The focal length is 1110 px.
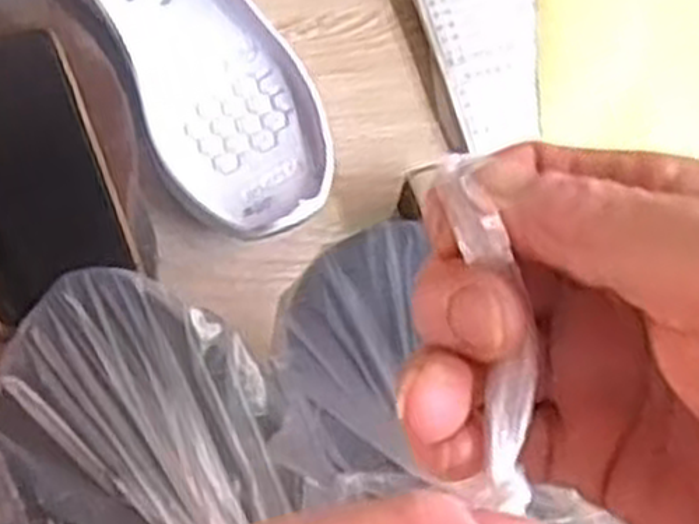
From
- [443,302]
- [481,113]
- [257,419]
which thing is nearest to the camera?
[443,302]

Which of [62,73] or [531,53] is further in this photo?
[531,53]

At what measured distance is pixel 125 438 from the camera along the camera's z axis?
0.310m

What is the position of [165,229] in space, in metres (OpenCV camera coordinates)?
(-0.102, -0.018, 0.607)

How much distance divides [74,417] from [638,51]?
46.2 centimetres

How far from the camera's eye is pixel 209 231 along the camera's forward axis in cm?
61.0

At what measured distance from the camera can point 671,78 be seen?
0.663 meters

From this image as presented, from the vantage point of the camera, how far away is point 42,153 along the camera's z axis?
57.3 cm

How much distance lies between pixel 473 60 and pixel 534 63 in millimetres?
36

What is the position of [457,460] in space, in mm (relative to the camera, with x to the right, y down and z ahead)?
(23, 43, 240)

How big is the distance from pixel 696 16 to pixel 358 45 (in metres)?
0.197

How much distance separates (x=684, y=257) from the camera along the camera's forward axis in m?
0.221

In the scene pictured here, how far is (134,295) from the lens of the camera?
34.5 cm

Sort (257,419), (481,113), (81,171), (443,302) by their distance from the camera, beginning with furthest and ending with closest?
(481,113) → (81,171) → (257,419) → (443,302)

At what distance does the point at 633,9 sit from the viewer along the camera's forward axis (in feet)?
2.224

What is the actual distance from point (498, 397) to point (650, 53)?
1.554 feet

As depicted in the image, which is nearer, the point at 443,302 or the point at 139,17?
the point at 443,302

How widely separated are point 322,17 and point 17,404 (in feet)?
1.372

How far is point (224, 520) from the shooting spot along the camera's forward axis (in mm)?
286

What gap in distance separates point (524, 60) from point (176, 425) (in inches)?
16.56

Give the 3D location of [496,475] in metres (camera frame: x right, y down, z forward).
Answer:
(0.031, 0.046, 0.237)

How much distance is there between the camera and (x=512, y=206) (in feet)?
0.794

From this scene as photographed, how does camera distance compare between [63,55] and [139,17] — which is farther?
[139,17]
